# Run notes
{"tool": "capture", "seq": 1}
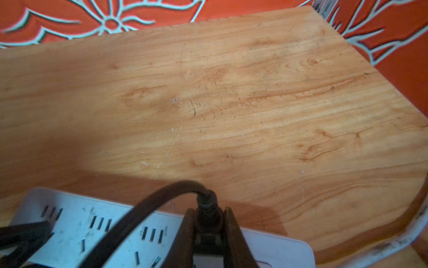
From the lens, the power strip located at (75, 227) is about 117 mm away.
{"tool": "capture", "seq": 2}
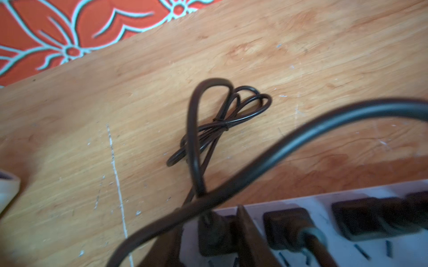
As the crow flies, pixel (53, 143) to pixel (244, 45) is 266 mm.
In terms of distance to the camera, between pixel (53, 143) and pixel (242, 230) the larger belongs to pixel (53, 143).
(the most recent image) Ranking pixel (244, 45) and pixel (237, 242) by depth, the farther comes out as pixel (244, 45).
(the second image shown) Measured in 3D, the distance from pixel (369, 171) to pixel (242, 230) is 113 mm.
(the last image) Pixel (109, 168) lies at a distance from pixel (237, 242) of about 137 mm.
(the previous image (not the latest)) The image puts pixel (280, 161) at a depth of 167 mm.
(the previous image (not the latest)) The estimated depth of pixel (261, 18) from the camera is 305 mm.
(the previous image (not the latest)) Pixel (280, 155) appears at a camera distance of 170 mm.
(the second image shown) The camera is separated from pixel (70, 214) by 136 mm.
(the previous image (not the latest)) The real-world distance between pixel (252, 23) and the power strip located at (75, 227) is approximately 373 mm.
